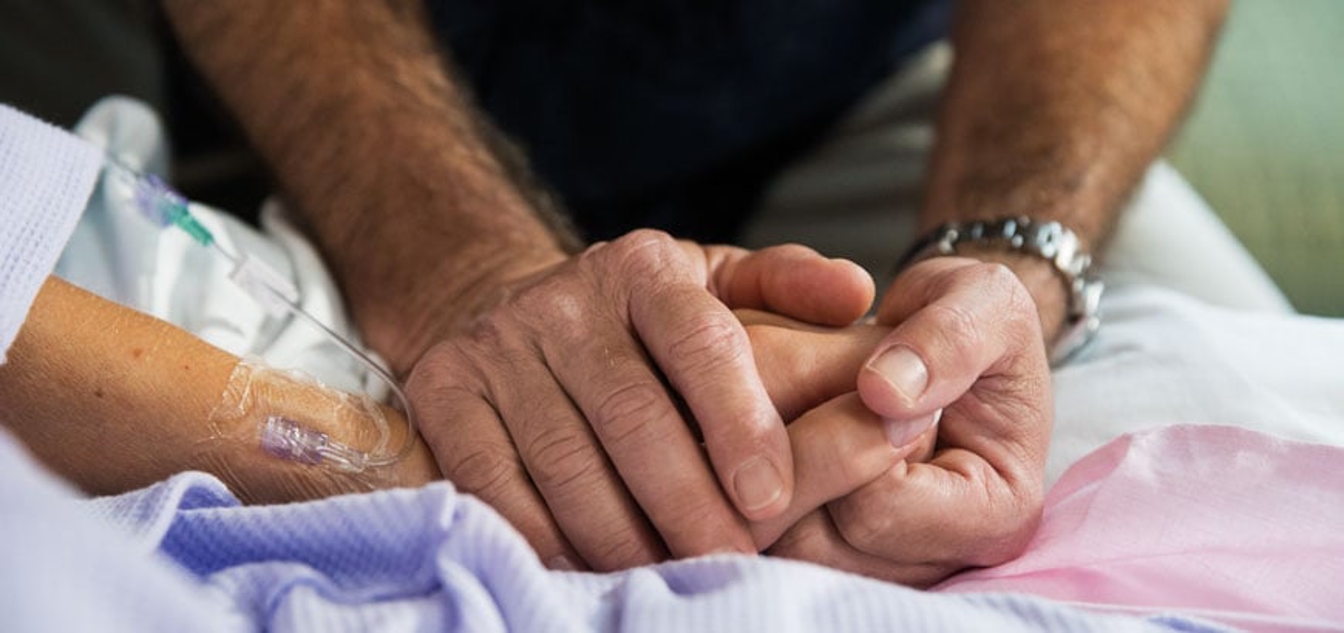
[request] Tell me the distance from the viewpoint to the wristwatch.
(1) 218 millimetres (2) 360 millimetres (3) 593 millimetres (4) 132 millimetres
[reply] (3)
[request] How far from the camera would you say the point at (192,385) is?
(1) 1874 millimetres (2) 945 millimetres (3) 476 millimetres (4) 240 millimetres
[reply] (3)
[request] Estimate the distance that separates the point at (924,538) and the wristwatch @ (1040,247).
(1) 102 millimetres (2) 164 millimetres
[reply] (2)
